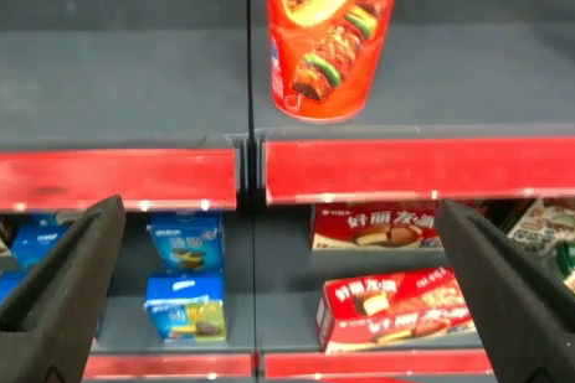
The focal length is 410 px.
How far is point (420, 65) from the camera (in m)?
0.31
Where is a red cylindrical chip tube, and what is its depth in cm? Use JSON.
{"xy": [328, 56], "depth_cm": 23.8}
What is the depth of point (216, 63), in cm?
31.6
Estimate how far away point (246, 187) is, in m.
0.28
